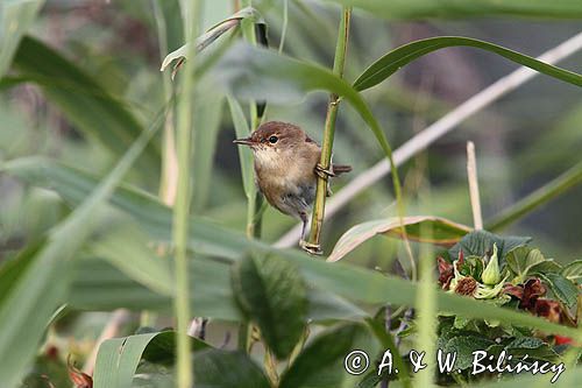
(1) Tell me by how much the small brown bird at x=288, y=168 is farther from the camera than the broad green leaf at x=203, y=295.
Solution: About 39.5 cm.
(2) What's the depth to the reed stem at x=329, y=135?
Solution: About 88.9 cm.
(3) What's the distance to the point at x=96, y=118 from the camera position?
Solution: About 126.1 cm.
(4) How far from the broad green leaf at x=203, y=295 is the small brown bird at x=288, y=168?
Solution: About 40.3 cm.
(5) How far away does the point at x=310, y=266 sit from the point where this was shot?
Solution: About 74.0 cm.
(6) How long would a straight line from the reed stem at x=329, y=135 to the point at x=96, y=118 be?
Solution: About 41.4 cm.
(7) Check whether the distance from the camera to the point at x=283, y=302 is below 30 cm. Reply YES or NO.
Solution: NO.
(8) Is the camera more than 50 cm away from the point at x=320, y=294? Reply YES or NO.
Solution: YES.
